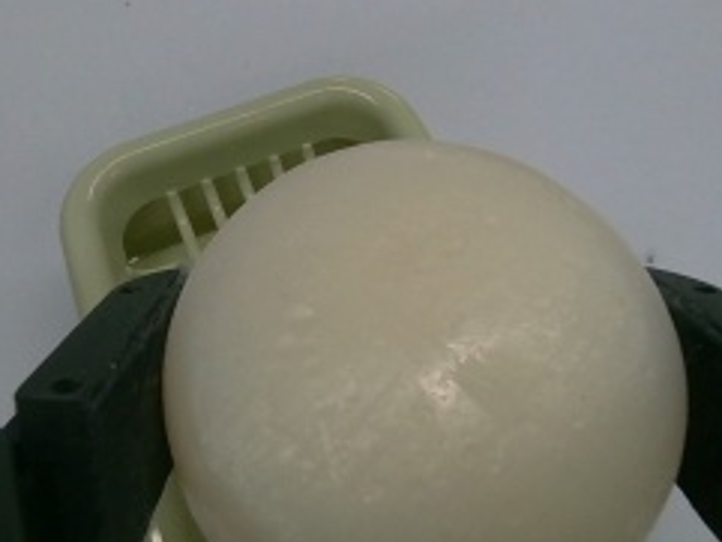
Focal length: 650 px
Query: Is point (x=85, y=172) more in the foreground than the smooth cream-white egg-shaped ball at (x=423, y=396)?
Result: nope
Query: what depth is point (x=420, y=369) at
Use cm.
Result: 6.9 cm
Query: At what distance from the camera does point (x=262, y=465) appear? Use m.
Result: 0.068 m
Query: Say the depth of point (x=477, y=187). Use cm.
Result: 8.0 cm
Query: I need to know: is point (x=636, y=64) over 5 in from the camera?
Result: yep
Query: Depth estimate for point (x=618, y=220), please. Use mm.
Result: 179 mm
